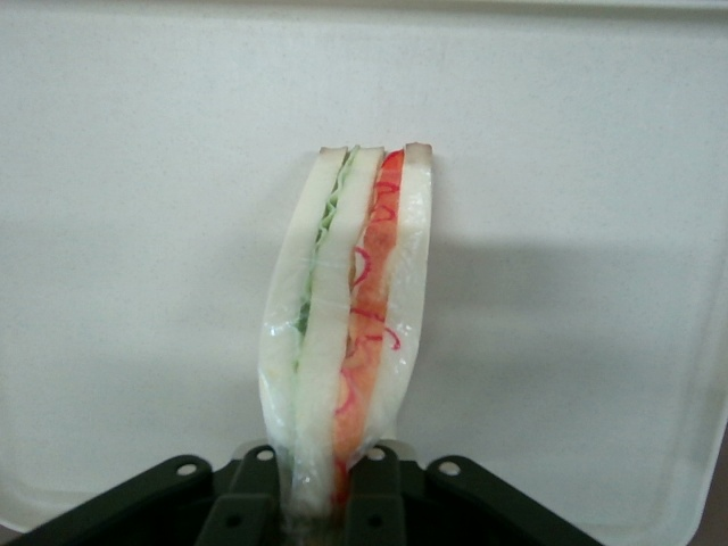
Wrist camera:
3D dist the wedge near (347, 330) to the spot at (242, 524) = 5.6 centimetres
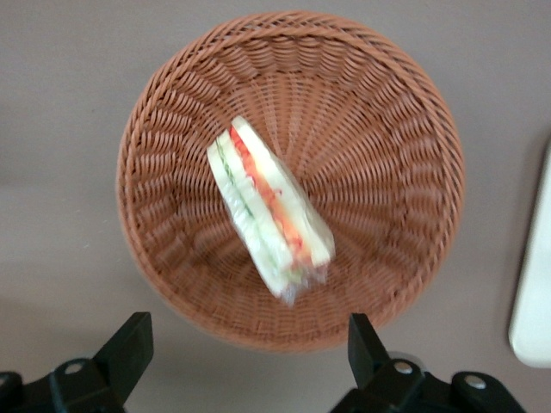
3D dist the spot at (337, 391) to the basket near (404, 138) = 29.7 centimetres
